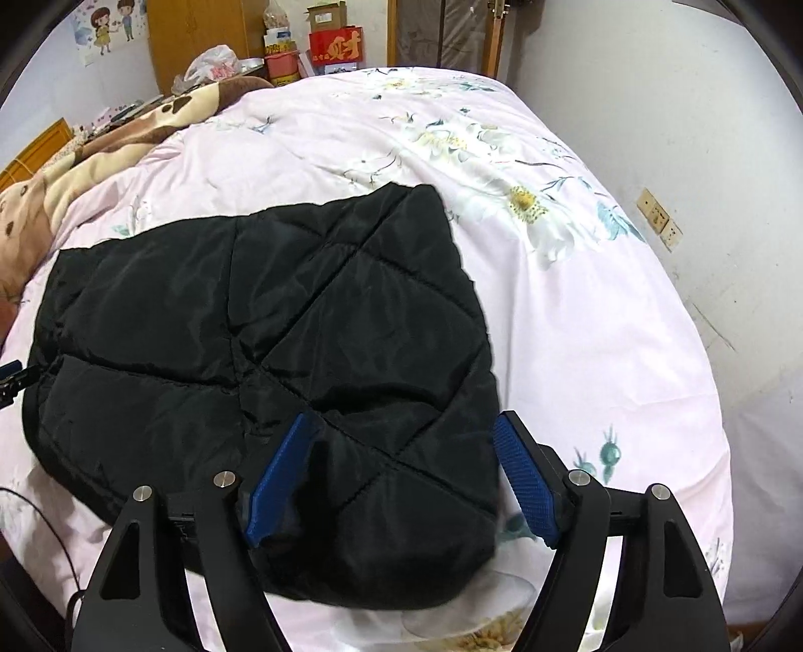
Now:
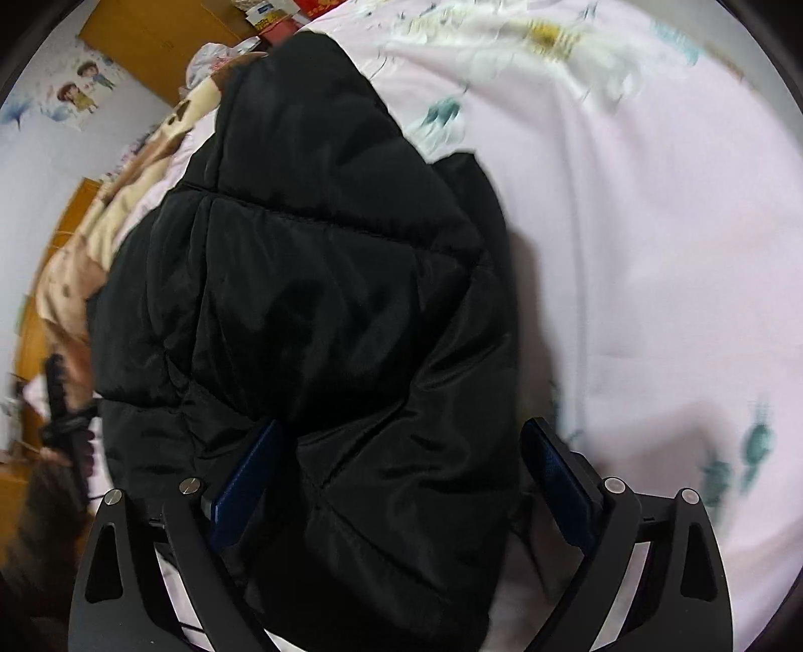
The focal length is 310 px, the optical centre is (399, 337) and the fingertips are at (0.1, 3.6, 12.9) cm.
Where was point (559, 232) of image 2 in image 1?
[498, 334]
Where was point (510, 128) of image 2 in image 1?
[478, 260]
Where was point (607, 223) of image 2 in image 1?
[527, 334]
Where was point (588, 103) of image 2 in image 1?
[532, 258]
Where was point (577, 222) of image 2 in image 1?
[511, 330]
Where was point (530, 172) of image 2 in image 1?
[485, 293]
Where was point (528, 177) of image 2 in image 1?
[483, 296]
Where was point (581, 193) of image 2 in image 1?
[515, 314]
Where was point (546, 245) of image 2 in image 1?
[489, 340]
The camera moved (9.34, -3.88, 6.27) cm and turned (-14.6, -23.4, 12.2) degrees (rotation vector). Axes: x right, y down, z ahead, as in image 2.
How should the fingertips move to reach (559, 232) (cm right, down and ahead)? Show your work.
Match in image 1: (498, 334)
Lens distortion: too large to triangulate
Depth ~ 13.4 cm
Right of the camera ~ 8.0 cm
Down from the camera ~ -5.3 cm
Offset = (right, down, depth) - fingertips = (8.0, -5.3, 13.4) - (0.1, 3.6, 12.9) = (7.9, -8.9, 0.5) cm
Between the fingers? no
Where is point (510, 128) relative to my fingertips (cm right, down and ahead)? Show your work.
Match in image 1: (478, 260)
Lens distortion: too large to triangulate
Depth ~ 16.3 cm
Right of the camera ~ 7.4 cm
Down from the camera ~ -14.0 cm
Offset = (right, down, depth) - fingertips = (7.4, -14.0, 16.3) - (0.1, 3.6, 12.9) = (7.3, -17.6, 3.4) cm
Between the fingers? no
